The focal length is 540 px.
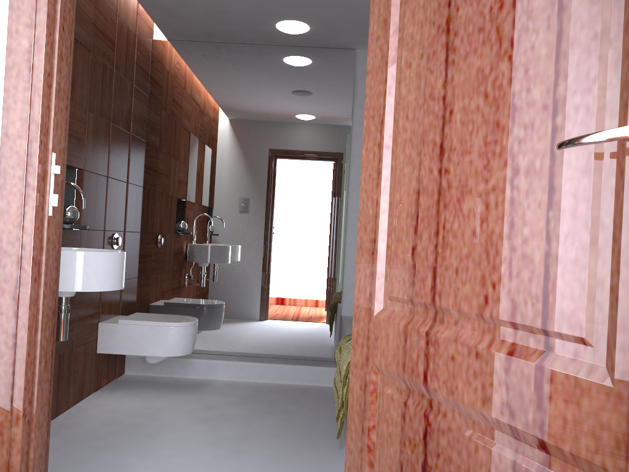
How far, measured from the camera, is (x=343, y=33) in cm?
355

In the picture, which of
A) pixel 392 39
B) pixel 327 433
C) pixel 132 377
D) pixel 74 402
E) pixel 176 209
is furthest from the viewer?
pixel 176 209

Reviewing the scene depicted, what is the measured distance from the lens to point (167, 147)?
383 cm

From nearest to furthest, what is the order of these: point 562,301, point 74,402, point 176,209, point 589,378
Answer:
point 589,378 < point 562,301 < point 74,402 < point 176,209

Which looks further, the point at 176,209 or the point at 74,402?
the point at 176,209

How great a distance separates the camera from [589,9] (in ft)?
2.11

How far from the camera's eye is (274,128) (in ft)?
12.5

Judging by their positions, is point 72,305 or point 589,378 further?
point 72,305

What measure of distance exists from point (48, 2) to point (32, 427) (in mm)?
904

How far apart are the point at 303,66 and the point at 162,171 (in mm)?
1238

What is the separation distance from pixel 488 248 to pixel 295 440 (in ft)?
6.91

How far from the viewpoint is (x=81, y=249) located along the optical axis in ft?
8.52

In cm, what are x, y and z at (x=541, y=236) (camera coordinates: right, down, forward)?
(29, 0, 69)

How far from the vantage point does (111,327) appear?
10.5 feet

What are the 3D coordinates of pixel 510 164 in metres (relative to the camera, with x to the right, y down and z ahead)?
(0.27, -0.10, 0.75)

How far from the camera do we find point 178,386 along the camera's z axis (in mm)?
3422

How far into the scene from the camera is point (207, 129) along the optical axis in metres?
3.83

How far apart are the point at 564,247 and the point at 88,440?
2437mm

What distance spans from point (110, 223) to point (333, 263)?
1.48 metres

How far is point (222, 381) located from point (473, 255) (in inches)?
120

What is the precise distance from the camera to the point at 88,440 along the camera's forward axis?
8.14 feet

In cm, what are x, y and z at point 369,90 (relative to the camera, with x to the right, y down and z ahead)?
(11, -30, 111)

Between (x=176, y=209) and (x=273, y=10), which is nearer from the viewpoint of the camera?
(x=273, y=10)
